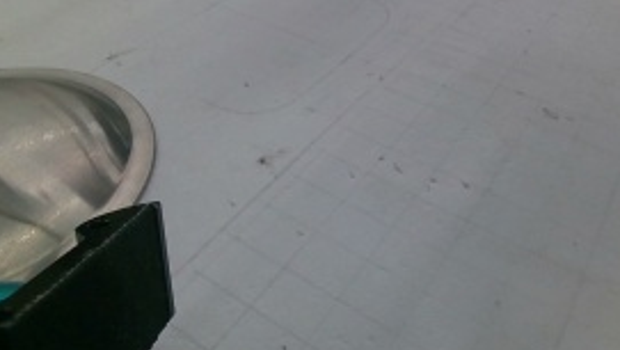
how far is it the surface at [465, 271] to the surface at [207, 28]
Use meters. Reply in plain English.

The distance of the surface at [465, 271] from the surface at [207, 28] is about 0.210 m.

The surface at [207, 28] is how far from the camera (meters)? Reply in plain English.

Seen from the camera, the surface at [207, 28] lies at a depth of 0.303 m.

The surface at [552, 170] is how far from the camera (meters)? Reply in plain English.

From where the picture was taken, the surface at [552, 170] is about 0.220 m away.

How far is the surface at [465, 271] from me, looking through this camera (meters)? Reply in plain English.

The depth of the surface at [465, 271] is 0.178 m.

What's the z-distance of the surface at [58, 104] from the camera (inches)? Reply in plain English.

The surface at [58, 104] is at a depth of 9.6 in.

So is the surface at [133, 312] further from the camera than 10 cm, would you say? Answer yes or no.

No

